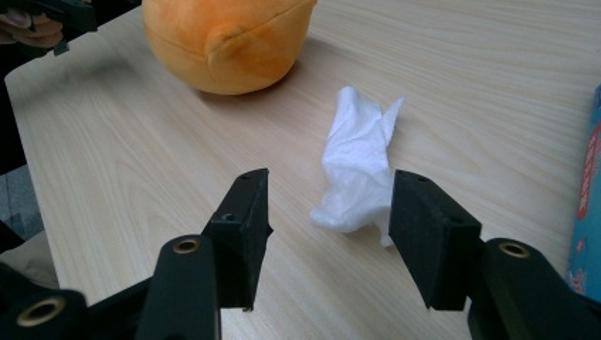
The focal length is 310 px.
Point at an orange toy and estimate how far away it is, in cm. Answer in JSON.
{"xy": [226, 43], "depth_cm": 21.5}
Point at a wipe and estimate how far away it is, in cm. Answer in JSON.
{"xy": [353, 207], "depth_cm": 15.8}
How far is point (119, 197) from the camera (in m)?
0.239
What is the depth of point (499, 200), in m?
0.172
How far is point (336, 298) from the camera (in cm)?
15.8
